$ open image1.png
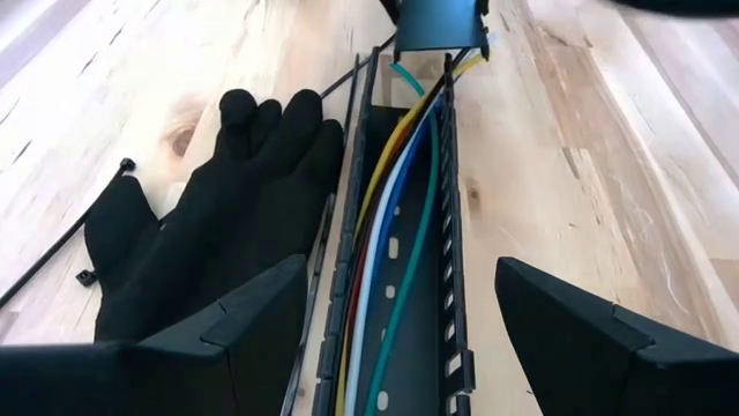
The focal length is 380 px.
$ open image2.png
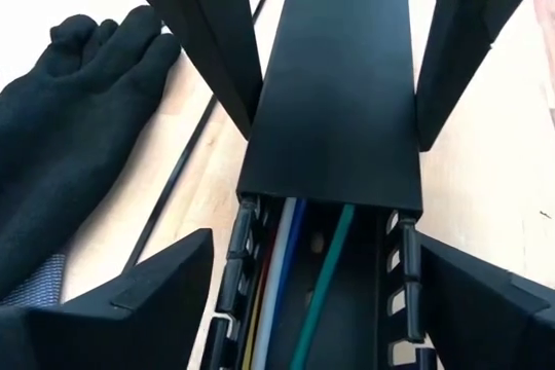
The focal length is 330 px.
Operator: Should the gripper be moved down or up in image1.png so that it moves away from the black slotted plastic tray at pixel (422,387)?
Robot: up
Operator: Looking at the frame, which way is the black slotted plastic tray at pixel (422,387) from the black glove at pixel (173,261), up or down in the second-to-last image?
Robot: down
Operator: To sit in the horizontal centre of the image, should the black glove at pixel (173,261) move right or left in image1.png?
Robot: right
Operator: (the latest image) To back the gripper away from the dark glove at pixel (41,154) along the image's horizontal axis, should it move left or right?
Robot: right
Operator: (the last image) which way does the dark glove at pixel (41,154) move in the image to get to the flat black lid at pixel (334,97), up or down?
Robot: up
